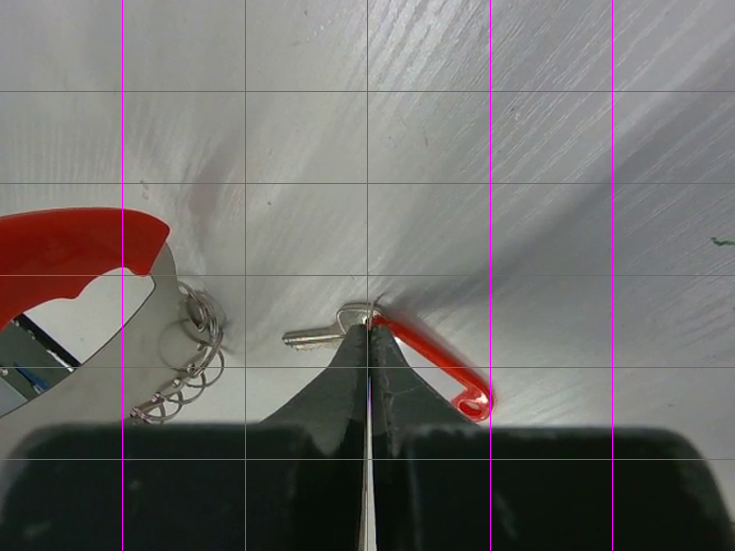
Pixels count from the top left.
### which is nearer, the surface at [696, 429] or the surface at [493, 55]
the surface at [493, 55]

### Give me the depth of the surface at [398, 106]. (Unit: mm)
The surface at [398, 106] sits about 115 mm away.

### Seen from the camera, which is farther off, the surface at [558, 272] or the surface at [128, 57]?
The surface at [128, 57] is deeper.

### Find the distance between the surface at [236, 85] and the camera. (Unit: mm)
I'd say 135 mm.

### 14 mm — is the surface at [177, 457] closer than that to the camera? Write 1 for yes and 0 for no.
0

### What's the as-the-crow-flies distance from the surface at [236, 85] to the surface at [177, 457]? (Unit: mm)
It comes to 122 mm.

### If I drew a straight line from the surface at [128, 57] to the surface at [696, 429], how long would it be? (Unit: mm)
188 mm or so.

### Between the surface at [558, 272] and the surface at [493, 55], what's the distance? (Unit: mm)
Somewhere around 52 mm.

